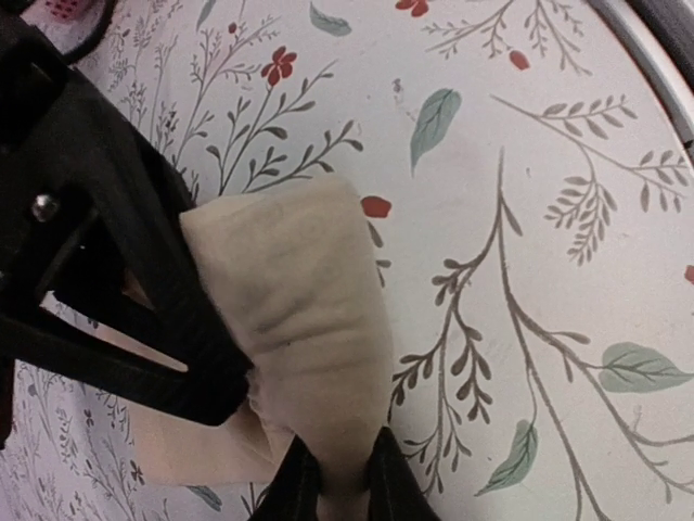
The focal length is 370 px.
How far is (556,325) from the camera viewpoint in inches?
3.57

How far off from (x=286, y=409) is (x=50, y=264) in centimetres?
6.7

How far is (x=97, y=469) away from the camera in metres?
0.173

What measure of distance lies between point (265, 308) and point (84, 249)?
0.282 feet

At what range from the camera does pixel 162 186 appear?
0.120 metres

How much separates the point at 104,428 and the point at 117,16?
31.2 cm

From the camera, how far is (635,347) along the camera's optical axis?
0.262 ft

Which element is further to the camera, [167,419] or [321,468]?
[167,419]

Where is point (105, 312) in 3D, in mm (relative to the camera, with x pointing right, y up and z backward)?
(-86, -21, -114)

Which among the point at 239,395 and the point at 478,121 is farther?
the point at 478,121

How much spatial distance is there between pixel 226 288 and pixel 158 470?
13.3cm

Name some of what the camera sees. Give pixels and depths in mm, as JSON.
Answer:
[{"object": "underwear", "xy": [294, 294], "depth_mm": 81}]

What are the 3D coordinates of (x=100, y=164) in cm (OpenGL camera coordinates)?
(-4.9, 1.8, -6.2)

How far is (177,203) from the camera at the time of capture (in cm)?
12.2

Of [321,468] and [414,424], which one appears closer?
[321,468]

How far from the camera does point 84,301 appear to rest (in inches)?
4.43

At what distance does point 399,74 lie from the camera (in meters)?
0.118

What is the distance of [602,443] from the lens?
3.14 inches
